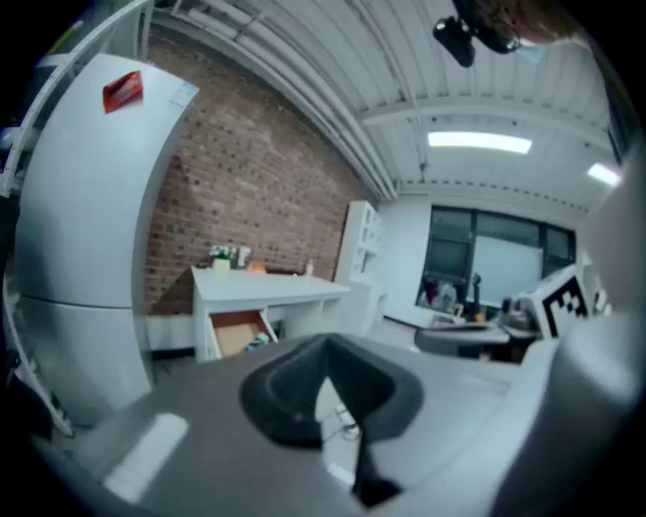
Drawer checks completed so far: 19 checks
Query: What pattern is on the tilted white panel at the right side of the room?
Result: It has a black and white checkered pattern.
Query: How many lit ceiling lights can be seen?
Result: Two
Query: Give the depth of the spot at pixel (366, 146) relative to the camera.
Result: It's roughly 1.62 m from the lens.
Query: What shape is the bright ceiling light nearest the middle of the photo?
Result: A long, thin rectangle
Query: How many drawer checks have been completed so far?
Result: So far, 19 checks have been completed.
